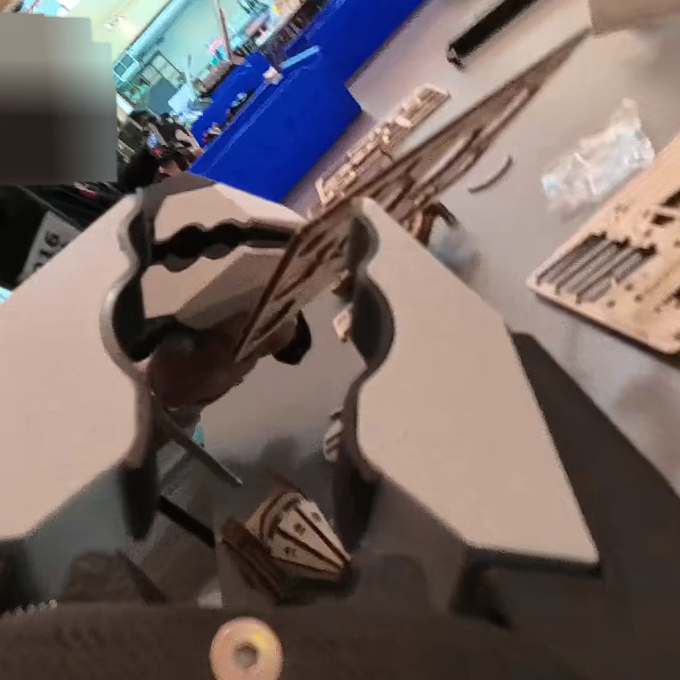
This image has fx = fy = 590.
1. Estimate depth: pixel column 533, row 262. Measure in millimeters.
Approximately 325 millimeters.
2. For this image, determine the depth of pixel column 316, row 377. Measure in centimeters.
Approximately 40 centimeters.
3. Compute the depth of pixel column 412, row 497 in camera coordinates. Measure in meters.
Approximately 0.07 meters.
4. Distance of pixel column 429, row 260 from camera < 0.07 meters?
Nope.
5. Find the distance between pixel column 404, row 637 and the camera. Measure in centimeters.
Approximately 6 centimeters.
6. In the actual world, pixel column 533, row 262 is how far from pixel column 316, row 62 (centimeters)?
Approximately 52 centimeters.
